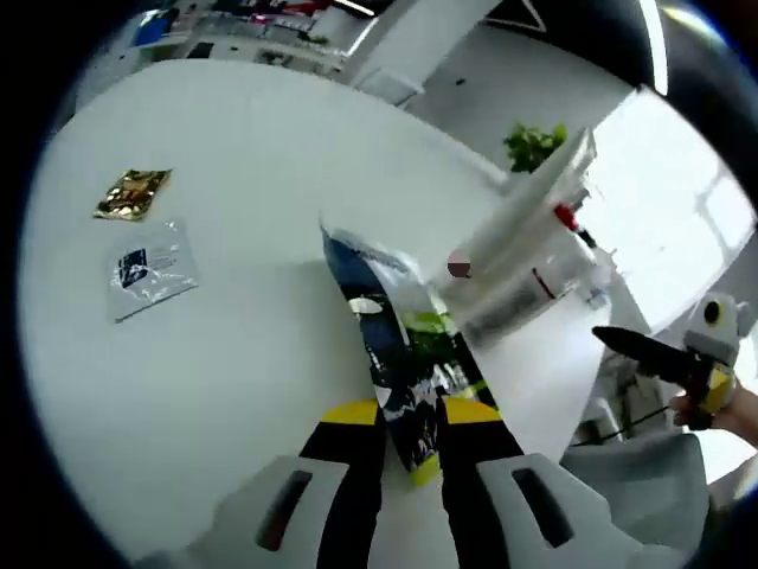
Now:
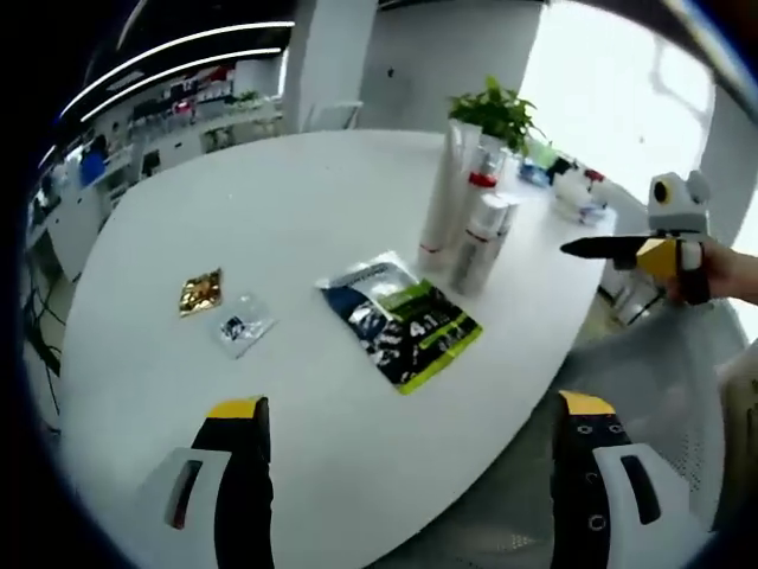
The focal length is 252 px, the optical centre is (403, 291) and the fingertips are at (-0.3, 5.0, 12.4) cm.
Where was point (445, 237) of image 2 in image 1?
[485, 266]
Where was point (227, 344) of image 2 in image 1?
[114, 292]
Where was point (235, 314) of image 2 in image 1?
[147, 245]
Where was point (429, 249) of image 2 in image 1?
[464, 272]
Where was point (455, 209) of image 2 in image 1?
[514, 240]
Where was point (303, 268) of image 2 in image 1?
[274, 223]
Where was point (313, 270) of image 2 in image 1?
[288, 228]
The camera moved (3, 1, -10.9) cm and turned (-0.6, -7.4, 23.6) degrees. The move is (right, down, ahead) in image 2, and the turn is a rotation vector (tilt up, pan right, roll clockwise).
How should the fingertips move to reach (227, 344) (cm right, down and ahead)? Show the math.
In image 1: (114, 292)
Lens distortion: too large to triangulate
Estimated depth ~ 20.0 cm
Right of the camera ~ -17.4 cm
Down from the camera ~ 5.2 cm
From the fingertips = (right, down, depth) - fingertips = (-17.4, 5.2, 20.0) - (-0.3, 5.0, 12.4) = (-17.1, 0.2, 7.6) cm
Between the fingers? no
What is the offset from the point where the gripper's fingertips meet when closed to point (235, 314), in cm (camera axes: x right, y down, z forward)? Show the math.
In image 1: (147, 245)
Lens distortion: too large to triangulate
Estimated depth ~ 22.5 cm
Right of the camera ~ -18.1 cm
Down from the camera ~ 2.4 cm
From the fingertips = (right, down, depth) - fingertips = (-18.1, 2.4, 22.5) - (-0.3, 5.0, 12.4) = (-17.8, -2.6, 10.1) cm
Between the fingers? no
